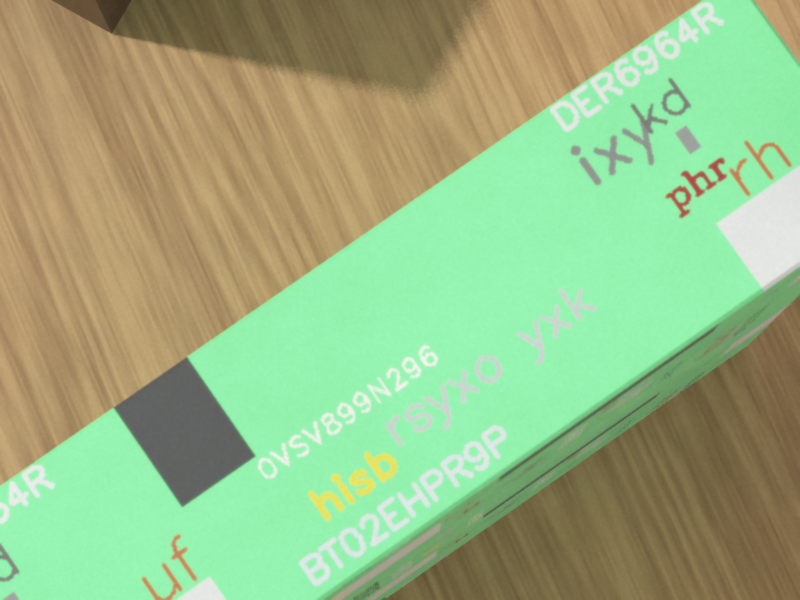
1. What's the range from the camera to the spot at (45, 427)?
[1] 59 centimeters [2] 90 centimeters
2
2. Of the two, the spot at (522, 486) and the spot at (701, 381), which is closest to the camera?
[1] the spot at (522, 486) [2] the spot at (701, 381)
1
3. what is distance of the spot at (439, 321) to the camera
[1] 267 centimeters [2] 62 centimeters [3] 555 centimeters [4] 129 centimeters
2
